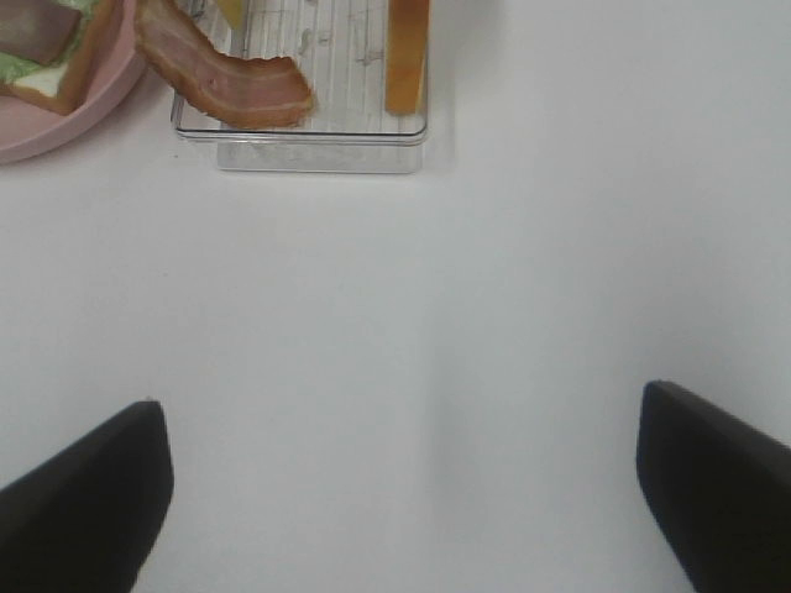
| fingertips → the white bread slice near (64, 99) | 33.4 cm. |
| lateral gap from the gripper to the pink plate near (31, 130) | Left 20.7 cm. |
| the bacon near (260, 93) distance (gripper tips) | 29.1 cm. |
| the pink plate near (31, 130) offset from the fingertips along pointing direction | 27.4 cm. |
